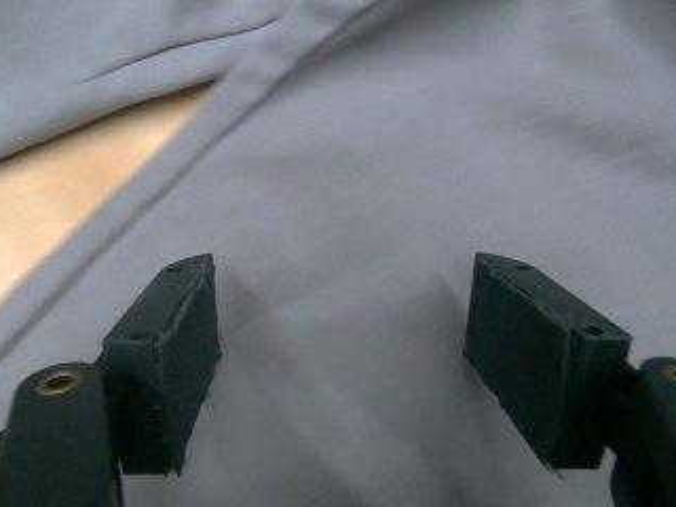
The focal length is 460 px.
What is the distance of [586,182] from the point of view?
13.8cm

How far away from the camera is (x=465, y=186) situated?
132mm

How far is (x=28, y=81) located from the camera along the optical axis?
0.133 m

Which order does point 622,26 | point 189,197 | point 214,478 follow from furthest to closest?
1. point 622,26
2. point 189,197
3. point 214,478

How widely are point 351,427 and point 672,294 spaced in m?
0.087

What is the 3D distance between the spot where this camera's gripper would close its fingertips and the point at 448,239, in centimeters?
3.1

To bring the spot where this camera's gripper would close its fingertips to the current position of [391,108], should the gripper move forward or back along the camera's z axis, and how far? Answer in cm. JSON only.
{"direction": "forward", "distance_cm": 3.3}

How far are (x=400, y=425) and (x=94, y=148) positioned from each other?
0.108 meters

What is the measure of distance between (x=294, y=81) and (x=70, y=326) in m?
0.098

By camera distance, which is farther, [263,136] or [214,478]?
[263,136]

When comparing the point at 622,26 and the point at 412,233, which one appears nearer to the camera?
the point at 412,233

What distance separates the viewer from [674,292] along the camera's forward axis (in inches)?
4.69

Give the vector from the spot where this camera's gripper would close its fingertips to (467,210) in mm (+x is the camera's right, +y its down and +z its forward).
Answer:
(34, -18, 15)

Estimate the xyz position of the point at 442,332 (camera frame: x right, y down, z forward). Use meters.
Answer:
(0.023, 0.018, 0.106)

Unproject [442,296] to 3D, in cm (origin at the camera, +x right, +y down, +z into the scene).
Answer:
(2.5, 1.0, 11.1)

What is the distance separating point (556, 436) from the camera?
0.236ft

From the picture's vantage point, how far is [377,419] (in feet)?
0.315

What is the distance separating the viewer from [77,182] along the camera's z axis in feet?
0.386

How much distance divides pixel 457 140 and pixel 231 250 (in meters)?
0.076

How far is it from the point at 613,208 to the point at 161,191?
0.125 metres

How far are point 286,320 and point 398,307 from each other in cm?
2.6

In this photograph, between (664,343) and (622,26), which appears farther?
(622,26)

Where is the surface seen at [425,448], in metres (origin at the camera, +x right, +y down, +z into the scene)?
(0.018, 0.040, 0.095)

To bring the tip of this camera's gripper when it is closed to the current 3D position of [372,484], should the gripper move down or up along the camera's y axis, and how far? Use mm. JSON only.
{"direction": "down", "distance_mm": 39}

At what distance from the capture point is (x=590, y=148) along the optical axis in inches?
5.66

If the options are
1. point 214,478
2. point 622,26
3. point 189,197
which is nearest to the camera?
point 214,478

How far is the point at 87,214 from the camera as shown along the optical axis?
11.1cm
